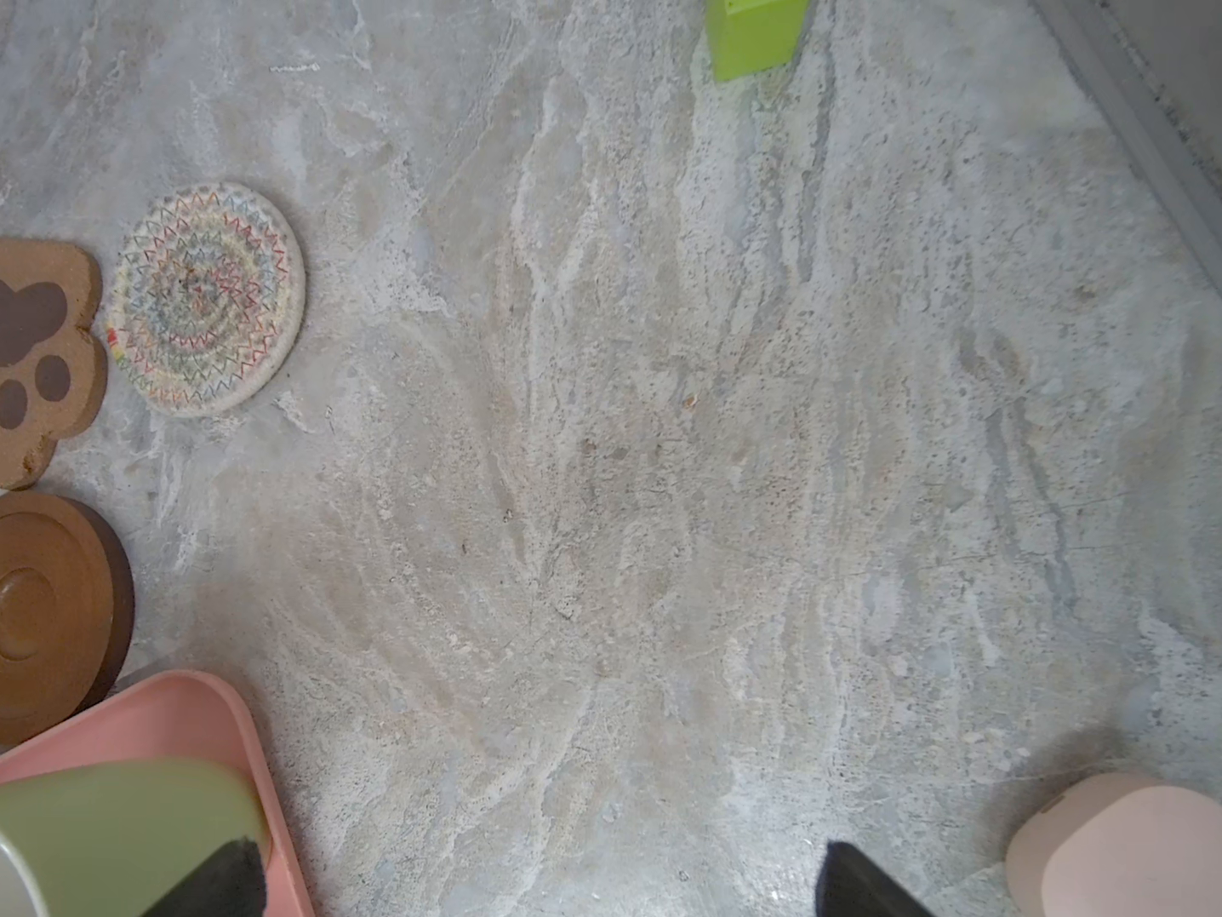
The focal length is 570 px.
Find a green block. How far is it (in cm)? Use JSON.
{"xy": [751, 36], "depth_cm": 22.4}
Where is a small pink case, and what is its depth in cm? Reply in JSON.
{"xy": [1135, 875], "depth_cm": 16.9}
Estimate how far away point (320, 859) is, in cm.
24.2
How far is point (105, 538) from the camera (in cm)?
27.3
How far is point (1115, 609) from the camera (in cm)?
19.8
